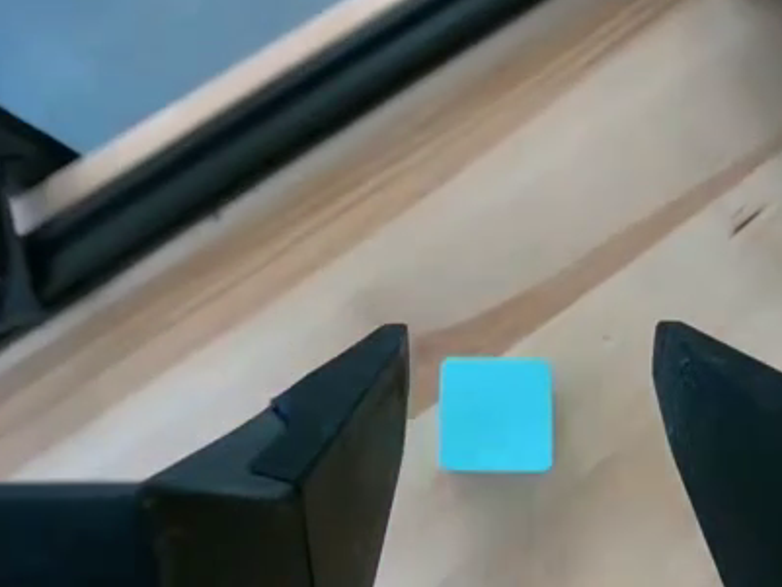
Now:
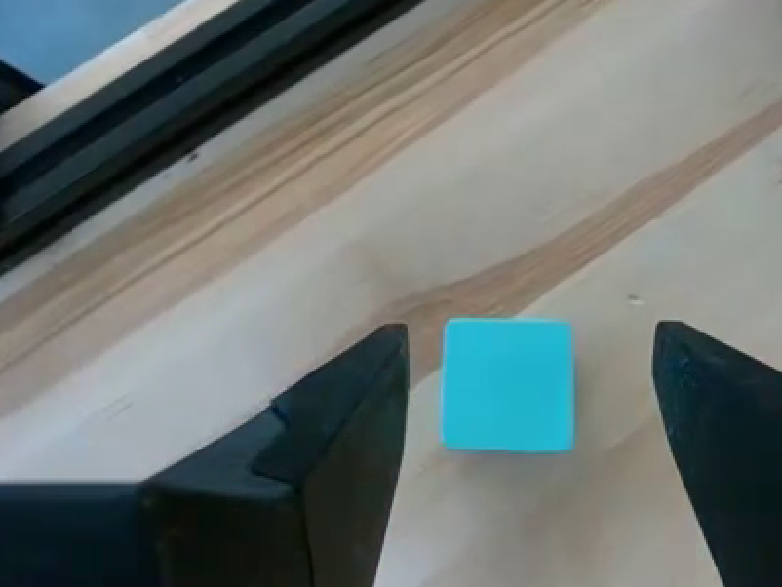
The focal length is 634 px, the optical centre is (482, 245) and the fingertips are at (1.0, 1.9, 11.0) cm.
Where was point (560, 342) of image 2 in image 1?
[541, 377]
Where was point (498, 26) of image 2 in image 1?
[485, 104]
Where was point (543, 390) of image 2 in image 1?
[527, 417]
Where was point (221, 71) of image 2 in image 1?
[244, 143]
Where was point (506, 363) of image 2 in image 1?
[494, 395]
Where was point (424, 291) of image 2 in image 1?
[422, 335]
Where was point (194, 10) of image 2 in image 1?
[218, 93]
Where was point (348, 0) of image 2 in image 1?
[355, 84]
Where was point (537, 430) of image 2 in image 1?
[522, 452]
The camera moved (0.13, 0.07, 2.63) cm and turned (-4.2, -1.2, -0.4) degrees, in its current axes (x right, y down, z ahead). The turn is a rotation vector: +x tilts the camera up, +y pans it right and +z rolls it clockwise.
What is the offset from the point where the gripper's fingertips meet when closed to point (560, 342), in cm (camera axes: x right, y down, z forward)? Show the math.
Same point in image 1: (541, 377)
Lens distortion: small
With the camera's turn undone = (541, 377) rotated by (4.2, 1.2, 0.4) degrees = (553, 330)
Disparity in y = 330 - 342 = -12 px
Pixels from centre = 330 - 245 = 85 px
Depth = (focal length * move down - pixels from centre * move ahead) / disparity = (634 * 0.07 - 85 * 2.63) / (-12) = (44.38 - 223.55) / (-12) = -179.17 / (-12) = 14.9 cm
Right of the camera = (x - centre x) * depth / focal length = (560 - 482) * 14.9 / 634 = 1.8 cm
Down from the camera = (y - centre y) * depth / focal length = (342 - 245) * 14.9 / 634 = 2.3 cm
Offset = (right, down, depth) - fingertips = (1.8, 2.3, 14.9) - (1.0, 1.9, 11.0) = (0.8, 0.4, 3.9) cm
Between the fingers? no
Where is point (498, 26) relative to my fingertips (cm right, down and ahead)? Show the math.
Same point in image 1: (485, 104)
Lens distortion: small
With the camera's turn undone = (485, 104) rotated by (4.2, 1.2, 0.4) degrees = (500, 54)
Disparity in y = 54 - 26 = 28 px
Pixels from centre = 54 - 245 = -191 px
Depth = (focal length * move down - pixels from centre * move ahead) / disparity = (634 * 0.07 - (-191) * 2.63) / 28 = (44.38 - (-502.33)) / 28 = 546.71 / 28 = 19.5 cm
Right of the camera = (x - centre x) * depth / focal length = (498 - 482) * 19.5 / 634 = 0.5 cm
Down from the camera = (y - centre y) * depth / focal length = (26 - 245) * 19.5 / 634 = -6.7 cm
Offset = (right, down, depth) - fingertips = (0.5, -6.7, 19.5) - (1.0, 1.9, 11.0) = (-0.5, -8.6, 8.5) cm
Between the fingers? no
